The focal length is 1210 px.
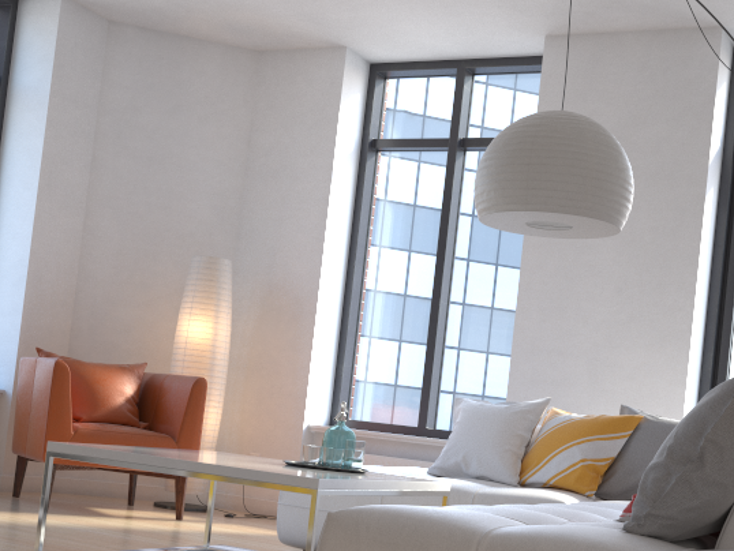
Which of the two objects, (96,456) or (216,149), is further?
(216,149)

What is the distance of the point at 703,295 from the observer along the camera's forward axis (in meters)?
6.76

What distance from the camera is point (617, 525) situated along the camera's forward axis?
3.21 meters

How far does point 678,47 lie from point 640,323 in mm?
1544

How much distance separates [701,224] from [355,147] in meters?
2.36

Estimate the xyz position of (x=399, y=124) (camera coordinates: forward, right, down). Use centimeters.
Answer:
(806, 21, -98)

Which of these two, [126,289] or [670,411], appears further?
[126,289]

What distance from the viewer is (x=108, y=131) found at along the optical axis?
7.71 meters

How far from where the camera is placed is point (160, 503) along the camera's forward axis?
7.20m

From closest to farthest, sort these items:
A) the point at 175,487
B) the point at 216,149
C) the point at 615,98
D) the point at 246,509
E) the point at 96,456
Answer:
the point at 96,456
the point at 175,487
the point at 615,98
the point at 246,509
the point at 216,149

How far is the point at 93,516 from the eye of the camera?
6.18 m

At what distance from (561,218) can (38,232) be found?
151 inches

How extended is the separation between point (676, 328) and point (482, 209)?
7.89 feet

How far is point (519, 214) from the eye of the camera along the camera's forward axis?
178 inches

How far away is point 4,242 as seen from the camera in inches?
287

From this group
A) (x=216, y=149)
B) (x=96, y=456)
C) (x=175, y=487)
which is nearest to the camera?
(x=96, y=456)

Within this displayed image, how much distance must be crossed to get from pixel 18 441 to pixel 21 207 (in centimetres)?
150

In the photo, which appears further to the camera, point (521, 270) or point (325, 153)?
point (325, 153)

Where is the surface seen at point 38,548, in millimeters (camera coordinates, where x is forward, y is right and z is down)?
(4126, -1145, 953)

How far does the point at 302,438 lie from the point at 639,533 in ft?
15.6

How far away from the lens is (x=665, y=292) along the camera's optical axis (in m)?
6.65

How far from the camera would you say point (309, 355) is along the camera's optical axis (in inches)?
297

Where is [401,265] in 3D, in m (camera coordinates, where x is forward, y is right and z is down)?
(7.89, 0.22, -0.06)
